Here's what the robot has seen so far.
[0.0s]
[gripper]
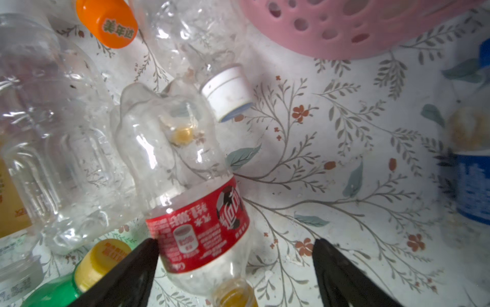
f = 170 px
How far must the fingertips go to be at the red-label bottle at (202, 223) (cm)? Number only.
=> 2.3
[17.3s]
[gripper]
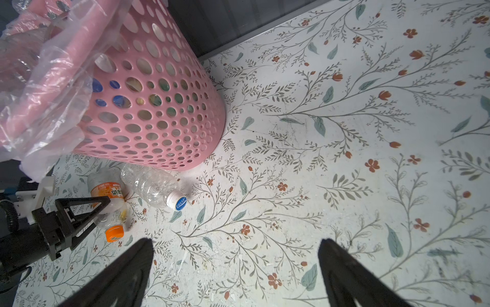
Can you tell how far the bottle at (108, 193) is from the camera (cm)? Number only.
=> 37.7
